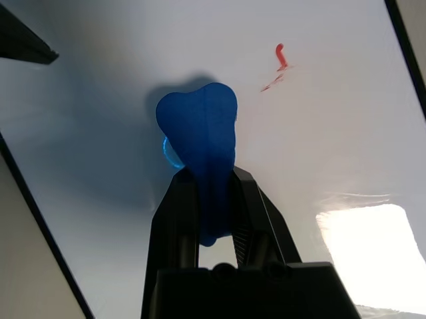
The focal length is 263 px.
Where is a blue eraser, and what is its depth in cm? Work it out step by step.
Location: (203, 129)
Edge pixels: (193, 92), (223, 236)
Size in the image = sqrt((223 - 193)^2 + (236 - 92)^2) = 147 px
True size ≈ 7.2 cm
Depth = focal length * true size / size in the image = 263 * 7.2 / 147 = 12.9 cm
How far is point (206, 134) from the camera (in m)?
0.127
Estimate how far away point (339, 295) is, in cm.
6.3
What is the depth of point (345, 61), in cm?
14.0
